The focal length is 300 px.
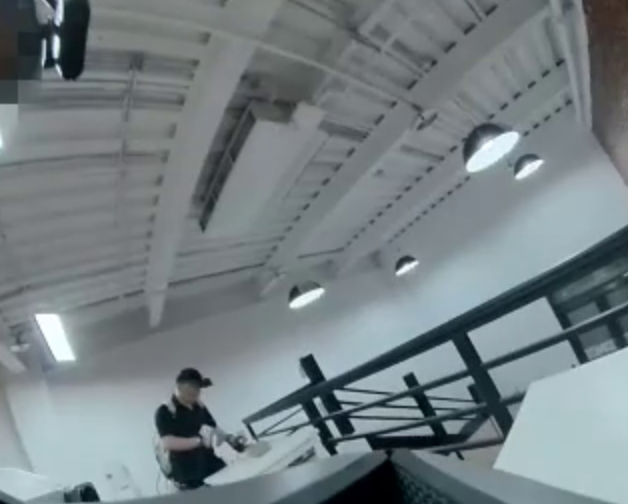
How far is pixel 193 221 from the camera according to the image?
307.4cm

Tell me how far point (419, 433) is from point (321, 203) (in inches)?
147.61

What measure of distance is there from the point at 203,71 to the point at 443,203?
5103 millimetres

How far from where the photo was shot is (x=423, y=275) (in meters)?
6.15

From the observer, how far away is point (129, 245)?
2890 millimetres

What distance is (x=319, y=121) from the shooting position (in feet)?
7.14

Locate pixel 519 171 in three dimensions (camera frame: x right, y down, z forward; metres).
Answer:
(2.790, -1.261, 3.593)

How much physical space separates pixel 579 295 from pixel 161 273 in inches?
243.59

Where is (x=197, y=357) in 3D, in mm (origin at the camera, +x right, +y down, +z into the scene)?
(-1680, 1400, 4089)

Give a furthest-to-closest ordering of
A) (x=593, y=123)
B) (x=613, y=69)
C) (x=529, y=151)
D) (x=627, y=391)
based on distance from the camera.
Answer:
(x=529, y=151), (x=593, y=123), (x=613, y=69), (x=627, y=391)

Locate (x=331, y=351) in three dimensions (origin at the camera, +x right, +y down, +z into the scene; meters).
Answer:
(0.254, 1.720, 5.104)

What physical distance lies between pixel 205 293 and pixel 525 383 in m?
5.59

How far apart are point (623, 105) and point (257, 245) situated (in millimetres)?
4477

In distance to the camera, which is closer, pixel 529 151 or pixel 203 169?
pixel 203 169

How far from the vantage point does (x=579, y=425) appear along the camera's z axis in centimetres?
31.8

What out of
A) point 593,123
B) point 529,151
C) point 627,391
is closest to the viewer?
point 627,391

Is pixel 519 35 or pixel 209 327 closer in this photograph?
pixel 519 35

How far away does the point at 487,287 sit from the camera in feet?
16.68

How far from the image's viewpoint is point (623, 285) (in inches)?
129.57

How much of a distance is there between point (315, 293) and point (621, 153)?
4544mm

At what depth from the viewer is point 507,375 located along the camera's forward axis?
14.035 ft

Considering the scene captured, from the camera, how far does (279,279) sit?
445.0cm

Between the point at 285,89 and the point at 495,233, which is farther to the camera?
the point at 495,233
